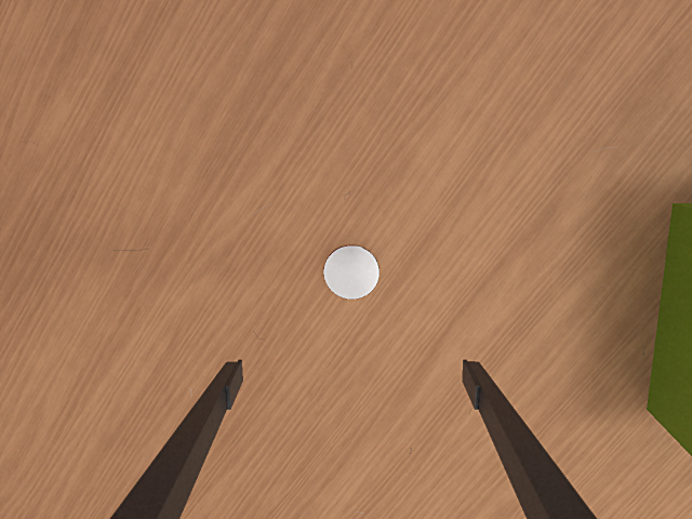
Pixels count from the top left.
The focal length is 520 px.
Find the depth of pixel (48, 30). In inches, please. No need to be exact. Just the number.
8
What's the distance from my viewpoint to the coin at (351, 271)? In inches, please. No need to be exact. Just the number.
8
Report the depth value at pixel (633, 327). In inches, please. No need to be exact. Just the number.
8
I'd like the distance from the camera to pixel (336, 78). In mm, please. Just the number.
193
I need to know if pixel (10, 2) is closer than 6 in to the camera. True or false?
false
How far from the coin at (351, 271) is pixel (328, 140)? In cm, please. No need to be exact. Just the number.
5
